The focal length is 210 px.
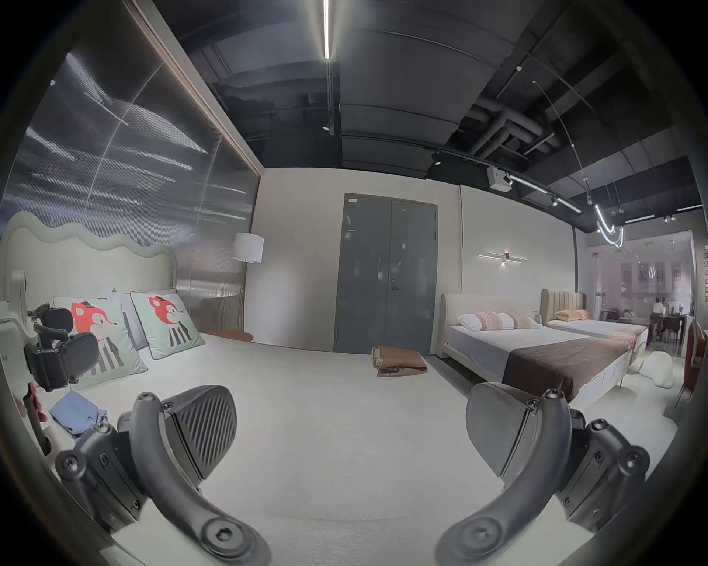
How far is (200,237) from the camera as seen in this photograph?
68.34 inches

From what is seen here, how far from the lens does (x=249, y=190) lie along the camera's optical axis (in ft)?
8.702

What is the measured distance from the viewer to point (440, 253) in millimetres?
3014

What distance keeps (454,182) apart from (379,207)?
4.859ft

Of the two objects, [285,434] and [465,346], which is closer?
[285,434]

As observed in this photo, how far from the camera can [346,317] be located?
2.945m

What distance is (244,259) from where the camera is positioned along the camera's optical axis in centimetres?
217.5

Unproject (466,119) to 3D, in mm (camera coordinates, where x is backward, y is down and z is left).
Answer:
(-2328, -2610, -1785)

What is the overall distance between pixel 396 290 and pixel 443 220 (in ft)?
4.469

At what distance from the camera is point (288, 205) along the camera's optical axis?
2934 mm

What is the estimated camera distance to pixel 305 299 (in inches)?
114.29

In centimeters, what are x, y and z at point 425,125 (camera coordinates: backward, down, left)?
(-182.7, -178.7, -80.0)

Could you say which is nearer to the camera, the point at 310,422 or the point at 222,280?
the point at 310,422

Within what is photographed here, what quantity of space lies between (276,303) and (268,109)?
3.159 meters

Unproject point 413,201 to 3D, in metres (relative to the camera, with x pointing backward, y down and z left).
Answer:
(-3.010, -1.289, -0.922)

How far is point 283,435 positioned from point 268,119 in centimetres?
417.4

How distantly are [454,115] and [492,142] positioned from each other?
5.255 ft

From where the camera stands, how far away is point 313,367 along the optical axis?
1041mm

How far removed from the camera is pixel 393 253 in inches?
117.66

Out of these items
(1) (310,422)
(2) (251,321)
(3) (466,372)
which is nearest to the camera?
(1) (310,422)

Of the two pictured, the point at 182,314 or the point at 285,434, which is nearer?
the point at 285,434

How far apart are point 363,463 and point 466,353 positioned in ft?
7.233

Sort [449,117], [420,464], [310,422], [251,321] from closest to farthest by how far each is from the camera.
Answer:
[420,464]
[310,422]
[449,117]
[251,321]
